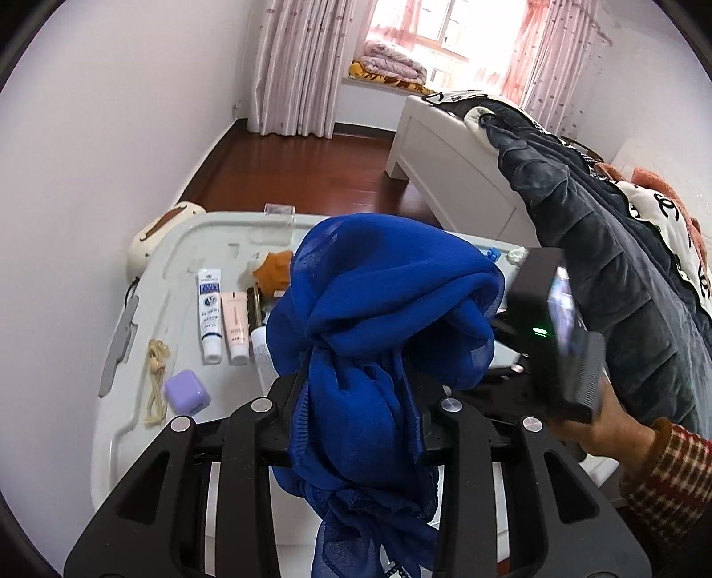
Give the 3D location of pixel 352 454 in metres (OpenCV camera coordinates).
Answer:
(-0.002, 0.053, 0.076)

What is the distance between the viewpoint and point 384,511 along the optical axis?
2.95 inches

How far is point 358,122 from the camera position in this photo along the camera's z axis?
1.75 metres

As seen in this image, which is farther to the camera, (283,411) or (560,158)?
(560,158)

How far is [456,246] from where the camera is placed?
0.298ft

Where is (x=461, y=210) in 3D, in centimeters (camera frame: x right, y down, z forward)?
(34.6, -26.2, 84.7)

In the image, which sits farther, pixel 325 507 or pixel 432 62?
pixel 432 62

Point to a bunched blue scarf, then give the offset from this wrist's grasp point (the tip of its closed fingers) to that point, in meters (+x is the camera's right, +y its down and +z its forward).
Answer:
(382, 311), offset (0.008, -0.027, -0.042)

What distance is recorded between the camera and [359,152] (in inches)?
63.79

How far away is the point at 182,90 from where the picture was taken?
590mm

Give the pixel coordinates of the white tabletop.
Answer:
[133, 400]

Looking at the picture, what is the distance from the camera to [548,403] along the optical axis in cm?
13.3

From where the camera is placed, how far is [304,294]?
10.7cm

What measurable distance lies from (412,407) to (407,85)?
2.12 metres

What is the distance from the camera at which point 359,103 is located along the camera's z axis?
1635 millimetres

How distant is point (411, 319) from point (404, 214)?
118.8 cm

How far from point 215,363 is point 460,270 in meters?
0.22

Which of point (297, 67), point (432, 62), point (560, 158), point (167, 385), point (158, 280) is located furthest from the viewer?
point (432, 62)

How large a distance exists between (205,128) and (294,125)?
74.8 centimetres
